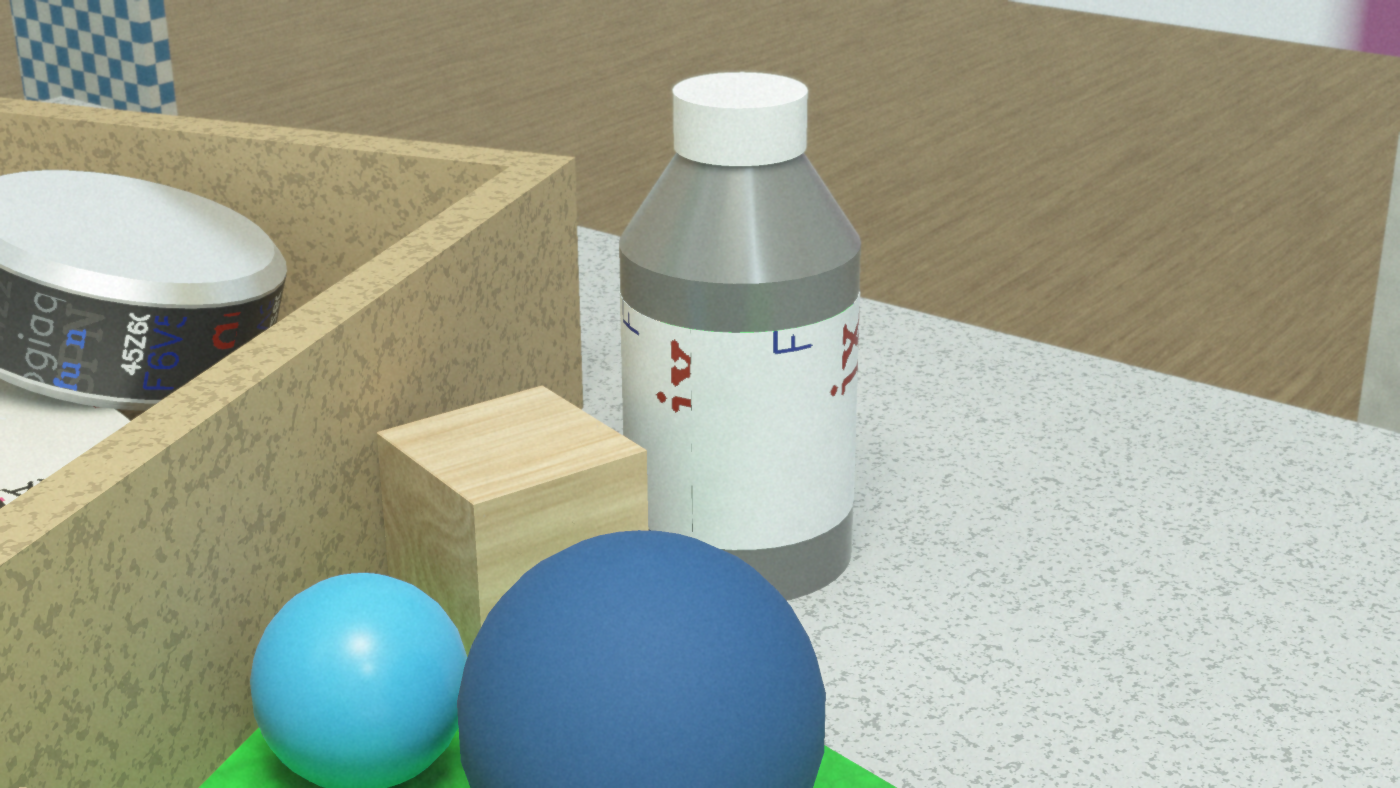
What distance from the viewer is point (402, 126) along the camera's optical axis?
4.163m

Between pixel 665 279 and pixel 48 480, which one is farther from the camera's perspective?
pixel 665 279

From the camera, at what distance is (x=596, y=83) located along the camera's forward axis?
4477mm

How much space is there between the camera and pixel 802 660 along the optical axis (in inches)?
13.28

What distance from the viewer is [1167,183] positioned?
12.372 ft

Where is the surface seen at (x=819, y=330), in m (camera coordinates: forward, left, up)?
(0.432, -0.027, 0.014)

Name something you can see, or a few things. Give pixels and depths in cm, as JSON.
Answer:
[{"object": "bottle", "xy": [745, 336], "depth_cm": 42.6}, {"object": "block", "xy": [501, 496], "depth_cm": 40.8}]

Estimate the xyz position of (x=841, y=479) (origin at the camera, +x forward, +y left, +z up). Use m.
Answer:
(0.455, -0.033, -0.020)

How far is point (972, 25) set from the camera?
4.976 meters

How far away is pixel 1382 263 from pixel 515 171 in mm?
2012

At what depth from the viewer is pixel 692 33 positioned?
491.5cm

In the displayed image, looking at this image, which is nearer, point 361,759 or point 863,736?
point 361,759

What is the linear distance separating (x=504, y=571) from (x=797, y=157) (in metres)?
0.112

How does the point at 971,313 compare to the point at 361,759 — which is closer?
the point at 361,759

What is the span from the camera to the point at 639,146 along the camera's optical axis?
13.182 ft

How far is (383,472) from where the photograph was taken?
1.440ft

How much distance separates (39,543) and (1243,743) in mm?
241

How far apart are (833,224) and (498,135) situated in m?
3.727
